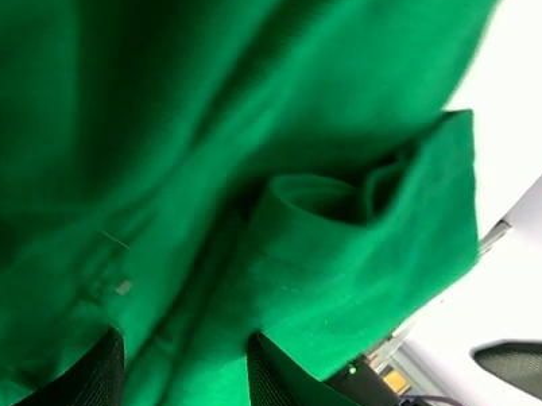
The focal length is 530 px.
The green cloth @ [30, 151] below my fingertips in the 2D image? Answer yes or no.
No.
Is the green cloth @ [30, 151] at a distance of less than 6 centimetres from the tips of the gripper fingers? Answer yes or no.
No.
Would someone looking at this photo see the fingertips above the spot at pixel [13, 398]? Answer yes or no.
Yes.
